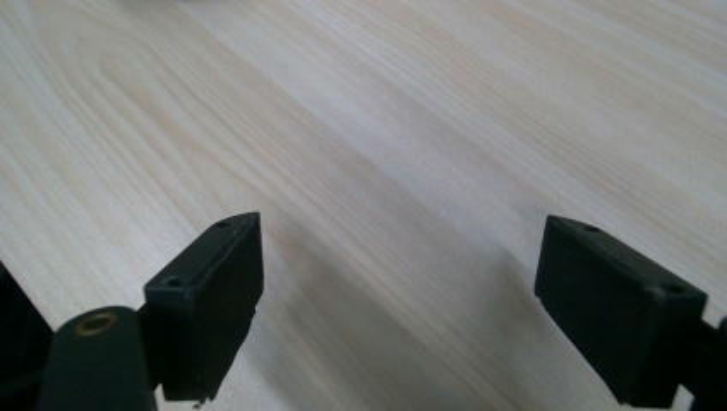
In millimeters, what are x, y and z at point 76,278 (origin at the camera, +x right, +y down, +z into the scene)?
(-93, 24, 120)

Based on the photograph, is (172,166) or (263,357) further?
(172,166)

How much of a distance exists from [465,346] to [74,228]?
132 millimetres

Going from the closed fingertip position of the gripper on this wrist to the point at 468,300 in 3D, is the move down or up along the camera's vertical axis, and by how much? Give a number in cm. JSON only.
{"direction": "down", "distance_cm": 2.1}

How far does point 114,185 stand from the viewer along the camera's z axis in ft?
0.423

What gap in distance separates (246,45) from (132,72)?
45mm

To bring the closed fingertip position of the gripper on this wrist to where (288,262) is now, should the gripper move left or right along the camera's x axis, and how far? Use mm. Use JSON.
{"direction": "left", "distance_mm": 32}

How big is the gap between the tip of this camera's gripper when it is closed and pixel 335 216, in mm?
19

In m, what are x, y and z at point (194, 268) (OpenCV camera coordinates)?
(-0.030, 0.011, 0.067)

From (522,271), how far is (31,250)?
0.522 feet

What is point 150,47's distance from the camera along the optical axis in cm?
14.5

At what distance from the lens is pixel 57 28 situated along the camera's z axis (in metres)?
0.151

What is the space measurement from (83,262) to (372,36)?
5.01 inches

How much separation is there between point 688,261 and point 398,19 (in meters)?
0.123

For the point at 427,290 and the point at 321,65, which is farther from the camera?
the point at 321,65

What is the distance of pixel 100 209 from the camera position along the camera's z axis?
12.7cm

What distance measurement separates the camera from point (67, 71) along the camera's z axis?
0.475ft

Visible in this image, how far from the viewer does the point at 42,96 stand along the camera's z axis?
5.58 inches

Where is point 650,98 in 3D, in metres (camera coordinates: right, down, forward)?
(0.095, -0.035, 0.122)

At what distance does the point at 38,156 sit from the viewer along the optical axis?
0.134 metres

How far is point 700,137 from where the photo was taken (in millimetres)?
117

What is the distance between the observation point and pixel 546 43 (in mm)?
132

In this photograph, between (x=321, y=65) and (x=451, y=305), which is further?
(x=321, y=65)

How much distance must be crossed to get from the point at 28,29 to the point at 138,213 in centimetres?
10.0

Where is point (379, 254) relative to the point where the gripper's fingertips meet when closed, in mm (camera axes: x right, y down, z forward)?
(-4, 9, 3)
